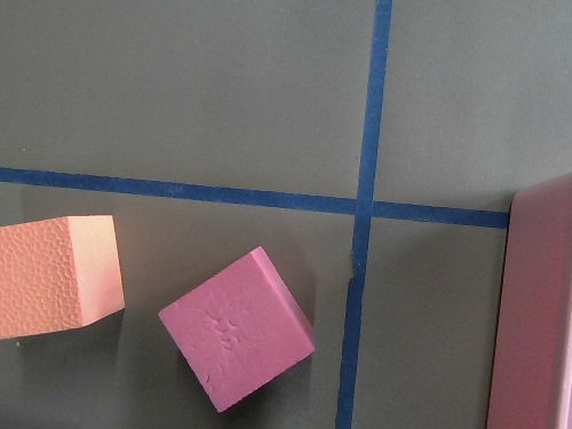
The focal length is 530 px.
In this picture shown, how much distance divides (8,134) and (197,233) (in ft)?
0.471

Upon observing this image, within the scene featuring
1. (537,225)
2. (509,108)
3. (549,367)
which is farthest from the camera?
(509,108)

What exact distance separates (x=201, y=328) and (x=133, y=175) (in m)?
0.118

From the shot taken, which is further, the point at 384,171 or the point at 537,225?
the point at 384,171

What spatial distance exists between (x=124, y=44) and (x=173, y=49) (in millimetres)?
33

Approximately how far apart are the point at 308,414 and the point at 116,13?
11.28 inches

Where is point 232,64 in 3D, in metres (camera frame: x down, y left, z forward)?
(-0.096, 0.034, 0.336)

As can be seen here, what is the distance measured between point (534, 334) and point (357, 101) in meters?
0.165

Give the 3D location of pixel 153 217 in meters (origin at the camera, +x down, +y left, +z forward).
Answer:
(0.002, 0.085, 0.340)

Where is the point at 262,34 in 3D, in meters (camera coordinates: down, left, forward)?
(-0.115, 0.015, 0.335)

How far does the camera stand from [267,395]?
338 millimetres

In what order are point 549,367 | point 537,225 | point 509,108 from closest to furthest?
point 549,367
point 537,225
point 509,108

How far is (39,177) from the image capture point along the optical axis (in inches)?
13.50

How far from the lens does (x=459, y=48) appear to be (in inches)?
12.98

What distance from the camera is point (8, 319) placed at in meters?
0.282

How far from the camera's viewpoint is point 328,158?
334mm

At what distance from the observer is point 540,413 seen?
0.822 feet

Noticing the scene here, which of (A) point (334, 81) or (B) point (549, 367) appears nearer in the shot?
(B) point (549, 367)

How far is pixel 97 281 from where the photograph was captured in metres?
0.304

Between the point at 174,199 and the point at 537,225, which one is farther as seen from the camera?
the point at 174,199

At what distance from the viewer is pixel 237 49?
13.22 inches

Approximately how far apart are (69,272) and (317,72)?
190mm

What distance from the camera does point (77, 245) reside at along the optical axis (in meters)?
0.285
